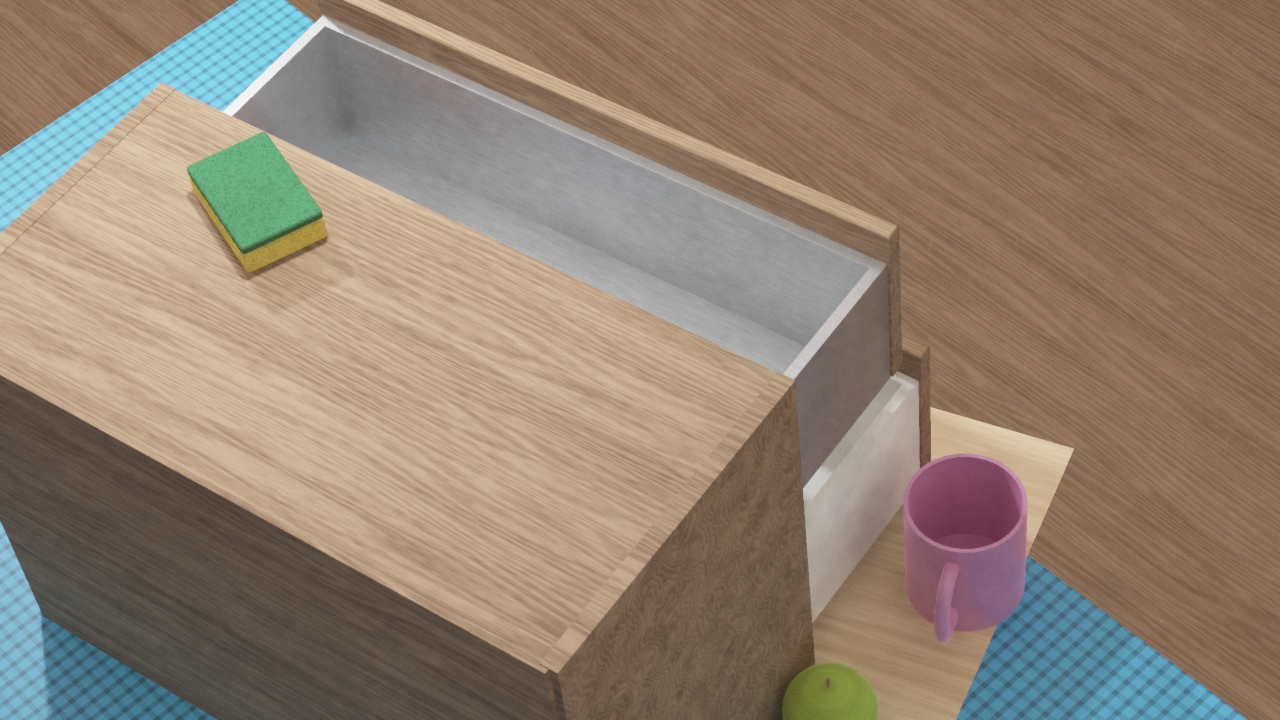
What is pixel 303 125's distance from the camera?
6.370ft

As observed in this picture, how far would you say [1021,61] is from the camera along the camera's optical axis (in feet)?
10.122

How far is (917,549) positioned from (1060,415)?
37.74 inches

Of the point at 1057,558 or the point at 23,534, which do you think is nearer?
the point at 23,534

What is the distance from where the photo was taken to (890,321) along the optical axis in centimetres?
176.9

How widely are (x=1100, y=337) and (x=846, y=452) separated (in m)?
0.920

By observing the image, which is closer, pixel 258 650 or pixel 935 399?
pixel 258 650

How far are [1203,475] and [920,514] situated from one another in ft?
2.911

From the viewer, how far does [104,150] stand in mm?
1796

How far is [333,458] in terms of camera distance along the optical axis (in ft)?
5.300

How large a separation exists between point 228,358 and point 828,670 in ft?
1.462

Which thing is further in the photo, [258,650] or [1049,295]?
[1049,295]

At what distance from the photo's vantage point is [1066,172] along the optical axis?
297.1 cm

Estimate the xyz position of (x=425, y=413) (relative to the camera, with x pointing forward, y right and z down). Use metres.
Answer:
(1.631, -0.127, 0.032)

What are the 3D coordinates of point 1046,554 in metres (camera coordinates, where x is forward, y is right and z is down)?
(2.655, 0.393, 0.188)

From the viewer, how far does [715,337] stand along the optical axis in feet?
6.056

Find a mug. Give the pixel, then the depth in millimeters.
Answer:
(964,519), 1914 millimeters

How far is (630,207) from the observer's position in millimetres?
1843
